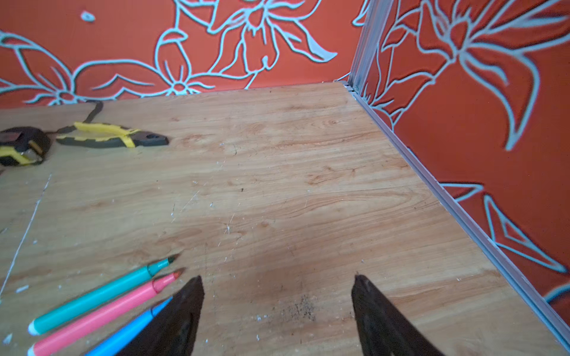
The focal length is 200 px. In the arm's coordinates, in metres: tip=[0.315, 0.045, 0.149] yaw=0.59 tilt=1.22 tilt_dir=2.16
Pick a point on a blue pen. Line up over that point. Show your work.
Blue pen: at (115, 344)
Where the gripper would land: (277, 329)
Offset right in the image: about -0.141 m
Offset up in the image: about -0.011 m
Image right, in the arm's axes = (cos(yaw), sin(yaw)) = (cos(0.59), sin(0.59)) = (0.831, 0.556)
Image up, in the arm's axes = (-sin(yaw), cos(yaw)) = (-0.556, 0.831)
Move = offset right * image right + offset up * image up = -0.141 * (0.831, 0.556) + (-0.011) * (-0.556, 0.831) = (-0.111, -0.088) m
Goal = tip + move = (0.315, 0.045) + (-0.111, -0.088) = (0.204, -0.043) m
Distance to move = sqrt((-0.111)^2 + (-0.088)^2) = 0.142 m
Lined up before moving (within 0.02 m)? 0.142 >= 0.02, so no
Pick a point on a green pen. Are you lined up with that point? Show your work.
Green pen: at (72, 309)
Where the gripper would land: (277, 329)
Offset right in the image: about -0.194 m
Offset up in the image: about 0.013 m
Image right, in the arm's axes = (cos(yaw), sin(yaw)) = (cos(0.59), sin(0.59)) = (0.831, 0.556)
Image up, in the arm's axes = (-sin(yaw), cos(yaw)) = (-0.556, 0.831)
Move = offset right * image right + offset up * image up = -0.194 * (0.831, 0.556) + 0.013 * (-0.556, 0.831) = (-0.168, -0.097) m
Goal = tip + move = (0.315, 0.045) + (-0.168, -0.097) = (0.147, -0.052) m
Distance to move = sqrt((-0.168)^2 + (-0.097)^2) = 0.194 m
Lined up (within 0.02 m)? 0.194 >= 0.02, so no
